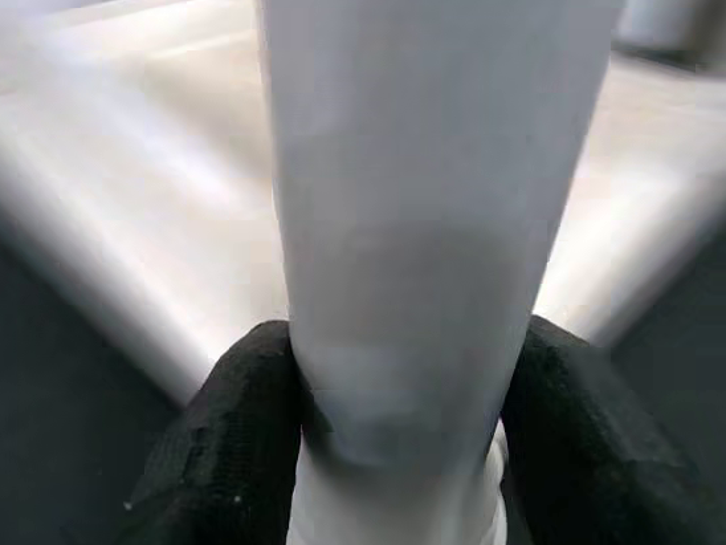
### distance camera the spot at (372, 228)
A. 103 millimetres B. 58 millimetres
B. 58 millimetres

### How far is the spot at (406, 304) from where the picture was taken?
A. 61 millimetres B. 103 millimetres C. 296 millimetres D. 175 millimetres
A. 61 millimetres

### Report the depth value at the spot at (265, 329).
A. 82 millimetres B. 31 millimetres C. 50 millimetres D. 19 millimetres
A. 82 millimetres

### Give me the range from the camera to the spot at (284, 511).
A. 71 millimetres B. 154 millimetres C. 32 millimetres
A. 71 millimetres

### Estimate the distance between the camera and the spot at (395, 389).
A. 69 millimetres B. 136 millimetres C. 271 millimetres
A. 69 millimetres

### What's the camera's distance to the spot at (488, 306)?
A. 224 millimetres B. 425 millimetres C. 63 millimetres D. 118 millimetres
C. 63 millimetres

